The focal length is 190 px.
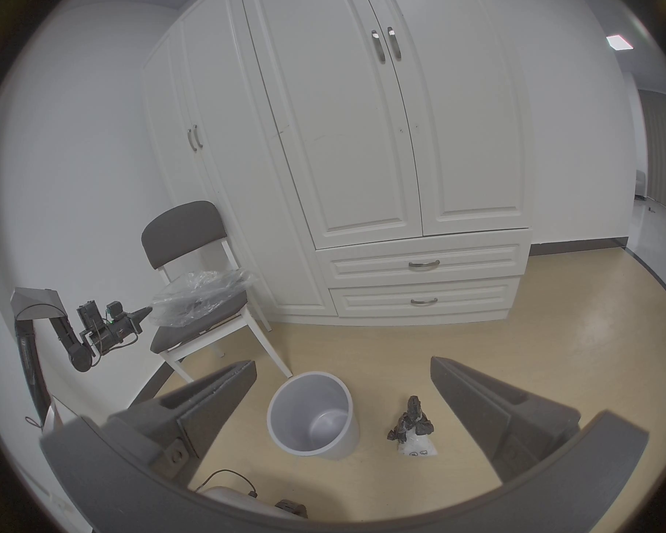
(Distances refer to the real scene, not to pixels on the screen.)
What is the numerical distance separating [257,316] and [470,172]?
4.152ft

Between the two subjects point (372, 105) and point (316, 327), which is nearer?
point (372, 105)

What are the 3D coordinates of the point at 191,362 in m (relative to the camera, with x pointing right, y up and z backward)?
(-0.887, -0.594, -0.947)

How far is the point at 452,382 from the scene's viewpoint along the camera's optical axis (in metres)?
0.067

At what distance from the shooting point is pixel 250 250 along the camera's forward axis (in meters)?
0.848

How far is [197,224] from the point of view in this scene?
720 millimetres

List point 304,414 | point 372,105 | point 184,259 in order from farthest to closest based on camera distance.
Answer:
point 184,259 > point 304,414 > point 372,105

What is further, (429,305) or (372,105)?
(429,305)

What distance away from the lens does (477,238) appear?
524 millimetres

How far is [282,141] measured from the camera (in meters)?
0.553

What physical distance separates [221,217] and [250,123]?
436 millimetres

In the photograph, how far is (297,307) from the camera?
96.6cm

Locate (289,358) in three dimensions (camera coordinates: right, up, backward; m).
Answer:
(-0.209, -0.440, -0.848)

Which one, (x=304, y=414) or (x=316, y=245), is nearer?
(x=304, y=414)

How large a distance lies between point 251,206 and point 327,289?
18.63 inches

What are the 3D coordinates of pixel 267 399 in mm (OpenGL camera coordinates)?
(-276, -554, -673)

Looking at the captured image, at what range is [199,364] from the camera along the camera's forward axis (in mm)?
924

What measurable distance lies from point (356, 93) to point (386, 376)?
94.9 centimetres

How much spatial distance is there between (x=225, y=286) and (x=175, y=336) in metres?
0.236

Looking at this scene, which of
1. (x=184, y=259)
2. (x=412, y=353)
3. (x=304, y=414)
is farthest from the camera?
(x=184, y=259)

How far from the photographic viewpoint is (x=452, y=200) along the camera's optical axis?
50.6cm

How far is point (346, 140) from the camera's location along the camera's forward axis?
1.664 ft

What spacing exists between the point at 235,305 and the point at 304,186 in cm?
45.1
